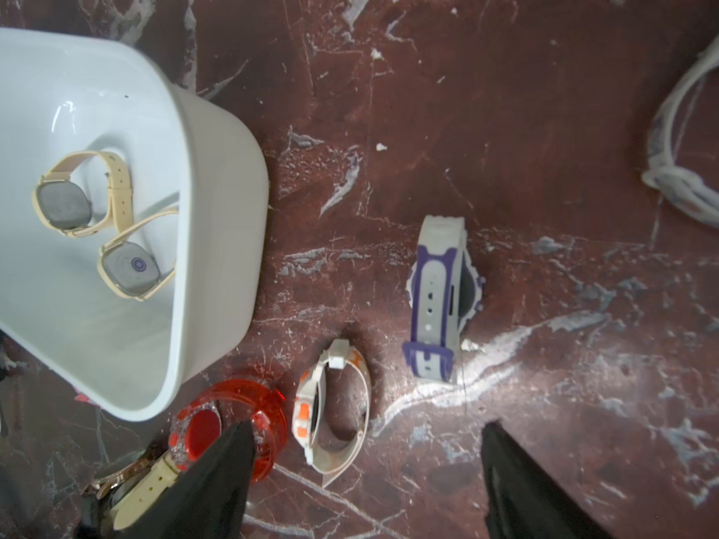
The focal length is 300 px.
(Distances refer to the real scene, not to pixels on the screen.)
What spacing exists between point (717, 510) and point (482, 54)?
7.64 inches

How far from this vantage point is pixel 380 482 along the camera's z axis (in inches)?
7.10

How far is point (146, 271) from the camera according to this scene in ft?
0.718

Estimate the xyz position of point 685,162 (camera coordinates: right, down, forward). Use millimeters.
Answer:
(117, -36, 107)

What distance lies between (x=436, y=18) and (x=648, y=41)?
3.10 inches

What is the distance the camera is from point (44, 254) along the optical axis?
252mm

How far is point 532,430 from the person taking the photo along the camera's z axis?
0.466 ft

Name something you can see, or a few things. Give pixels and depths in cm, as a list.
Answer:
- white watch (672,181): 9.9 cm

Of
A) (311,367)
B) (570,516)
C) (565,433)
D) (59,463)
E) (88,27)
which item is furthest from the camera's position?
(59,463)

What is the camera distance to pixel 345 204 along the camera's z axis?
0.162 m

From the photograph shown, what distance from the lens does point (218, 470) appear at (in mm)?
76

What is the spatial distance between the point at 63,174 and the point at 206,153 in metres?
0.191

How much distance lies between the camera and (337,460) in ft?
0.574

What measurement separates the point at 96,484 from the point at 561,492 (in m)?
0.312

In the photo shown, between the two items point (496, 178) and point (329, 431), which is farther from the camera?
point (329, 431)

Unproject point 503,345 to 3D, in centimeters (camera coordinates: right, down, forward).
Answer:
(6.7, 3.3, 14.1)

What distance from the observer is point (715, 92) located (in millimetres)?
101

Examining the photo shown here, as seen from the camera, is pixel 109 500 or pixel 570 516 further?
pixel 109 500
